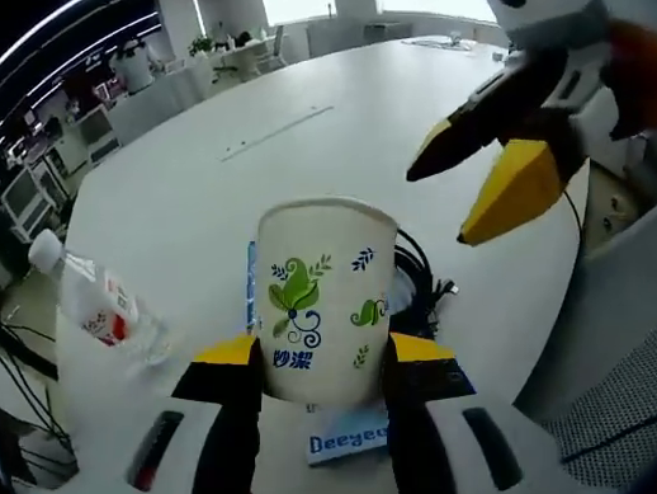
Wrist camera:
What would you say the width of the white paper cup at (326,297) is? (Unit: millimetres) Probably around 56 mm.
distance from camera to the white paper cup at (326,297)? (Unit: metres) 0.095 m, roughly.
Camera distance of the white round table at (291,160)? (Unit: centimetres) Looks like 44.7 cm.
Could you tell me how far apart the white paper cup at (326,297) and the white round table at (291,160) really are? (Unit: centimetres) Looks like 38.0 cm.
